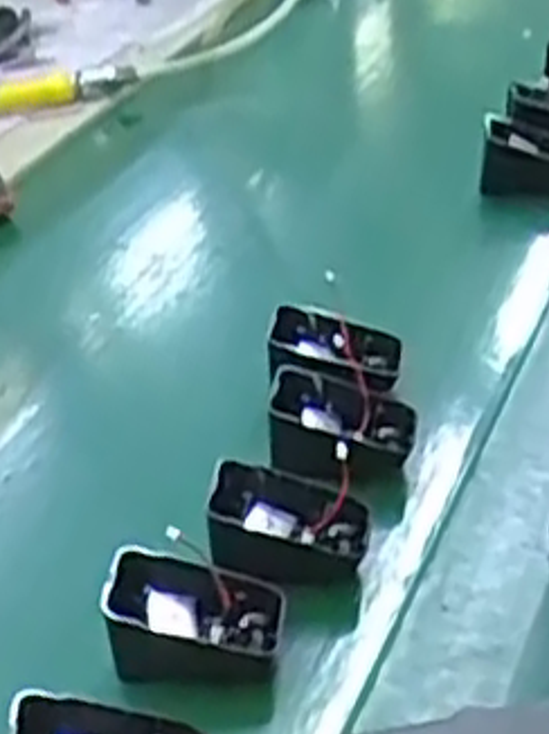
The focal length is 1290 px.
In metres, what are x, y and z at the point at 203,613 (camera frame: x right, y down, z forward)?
(-0.028, 0.098, 0.505)

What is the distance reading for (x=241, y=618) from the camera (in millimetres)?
500

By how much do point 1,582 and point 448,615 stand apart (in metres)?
0.201

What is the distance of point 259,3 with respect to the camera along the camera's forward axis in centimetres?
125.4

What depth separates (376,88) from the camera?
1364 millimetres

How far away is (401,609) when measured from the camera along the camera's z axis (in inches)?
20.95

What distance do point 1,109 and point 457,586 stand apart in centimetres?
70.5

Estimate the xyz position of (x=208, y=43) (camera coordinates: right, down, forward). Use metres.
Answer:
(-0.058, -0.268, 1.124)

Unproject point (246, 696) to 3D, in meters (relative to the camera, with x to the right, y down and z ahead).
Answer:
(-0.010, 0.127, 0.487)

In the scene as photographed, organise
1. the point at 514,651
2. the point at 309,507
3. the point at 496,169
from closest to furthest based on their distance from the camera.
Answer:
the point at 514,651, the point at 309,507, the point at 496,169

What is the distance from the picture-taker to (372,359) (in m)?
0.672

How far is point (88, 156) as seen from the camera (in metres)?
1.040

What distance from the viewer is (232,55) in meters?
1.147

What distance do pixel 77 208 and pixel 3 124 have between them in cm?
12.7

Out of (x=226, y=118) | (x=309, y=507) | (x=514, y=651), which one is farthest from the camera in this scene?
(x=226, y=118)

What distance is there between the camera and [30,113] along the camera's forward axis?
3.551 ft

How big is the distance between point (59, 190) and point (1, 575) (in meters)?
0.480

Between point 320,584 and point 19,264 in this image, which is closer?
point 320,584

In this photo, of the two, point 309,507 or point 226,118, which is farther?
point 226,118

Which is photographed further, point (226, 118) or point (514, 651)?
point (226, 118)

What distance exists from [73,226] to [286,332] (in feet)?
1.278

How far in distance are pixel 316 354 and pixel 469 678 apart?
233mm

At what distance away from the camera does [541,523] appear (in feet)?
1.826
